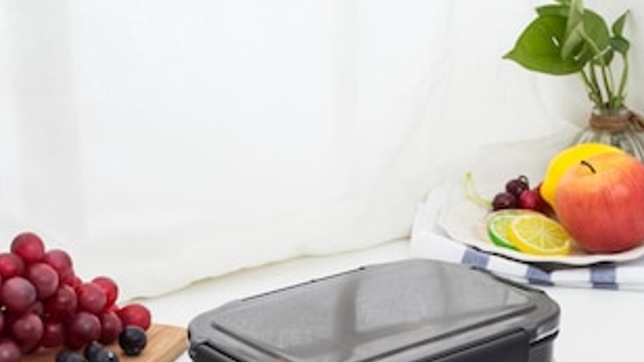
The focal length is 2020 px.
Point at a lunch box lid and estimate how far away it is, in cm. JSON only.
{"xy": [373, 325], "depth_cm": 105.5}
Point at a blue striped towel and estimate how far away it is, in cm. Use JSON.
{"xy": [634, 275], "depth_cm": 134.7}
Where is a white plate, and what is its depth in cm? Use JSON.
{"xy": [479, 239], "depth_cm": 141.1}
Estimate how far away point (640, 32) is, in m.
1.50
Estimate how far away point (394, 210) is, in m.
1.44
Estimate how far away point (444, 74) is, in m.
1.44
